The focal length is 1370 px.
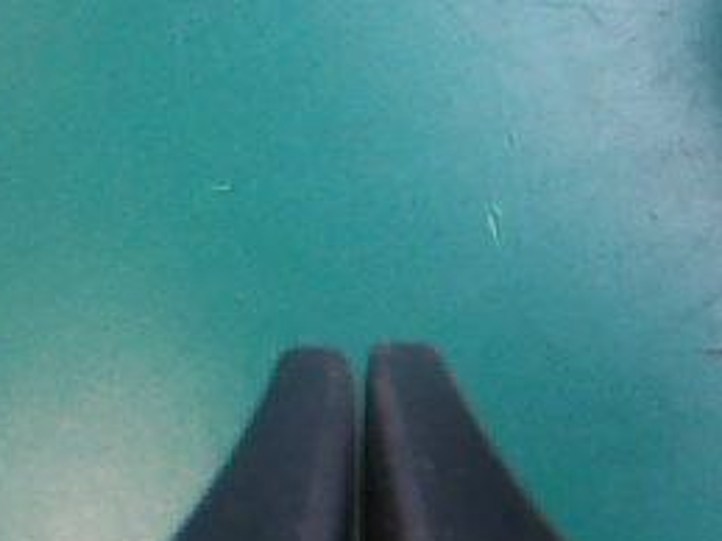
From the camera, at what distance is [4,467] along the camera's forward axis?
30.6 centimetres

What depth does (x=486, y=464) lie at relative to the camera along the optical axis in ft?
0.321

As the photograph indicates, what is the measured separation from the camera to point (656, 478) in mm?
281

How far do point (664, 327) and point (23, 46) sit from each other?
0.152 metres

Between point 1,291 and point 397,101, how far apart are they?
0.097 metres

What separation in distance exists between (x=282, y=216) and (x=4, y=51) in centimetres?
7.5

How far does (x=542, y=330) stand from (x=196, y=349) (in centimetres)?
7.3

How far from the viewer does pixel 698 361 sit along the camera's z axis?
28.0 centimetres

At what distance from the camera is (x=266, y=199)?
0.971ft

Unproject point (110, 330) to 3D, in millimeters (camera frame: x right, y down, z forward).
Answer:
(-54, 13, 302)

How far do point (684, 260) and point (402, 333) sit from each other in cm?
5.9

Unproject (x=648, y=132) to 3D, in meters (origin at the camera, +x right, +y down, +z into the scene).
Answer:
(0.059, -0.028, 0.281)

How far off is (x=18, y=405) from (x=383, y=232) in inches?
3.48

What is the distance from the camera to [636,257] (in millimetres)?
282

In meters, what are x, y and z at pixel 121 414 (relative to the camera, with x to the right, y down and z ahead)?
(-0.051, 0.030, 0.302)

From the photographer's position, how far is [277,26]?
296 millimetres

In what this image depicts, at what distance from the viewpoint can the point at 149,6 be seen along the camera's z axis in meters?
0.301

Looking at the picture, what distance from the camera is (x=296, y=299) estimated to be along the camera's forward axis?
11.60 inches
